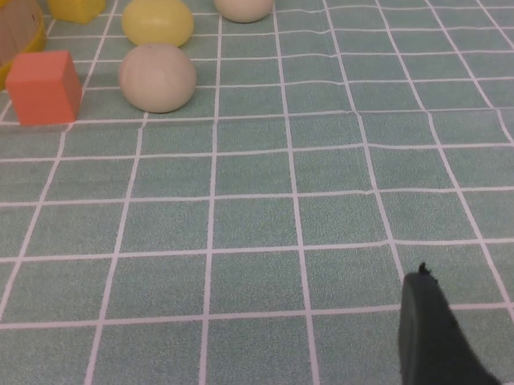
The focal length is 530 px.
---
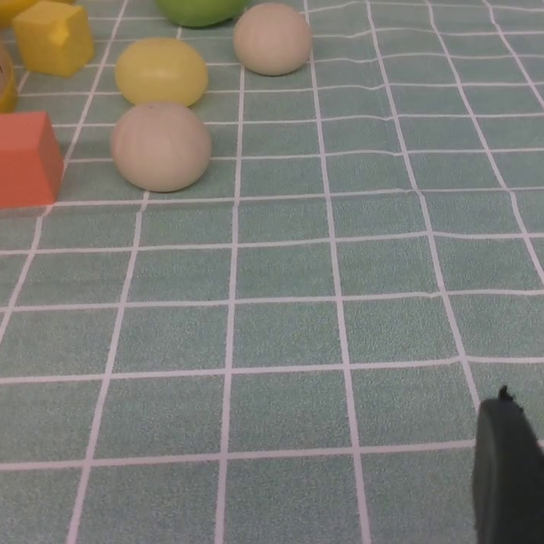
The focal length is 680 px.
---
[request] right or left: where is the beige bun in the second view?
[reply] left
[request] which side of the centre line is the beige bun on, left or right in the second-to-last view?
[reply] left
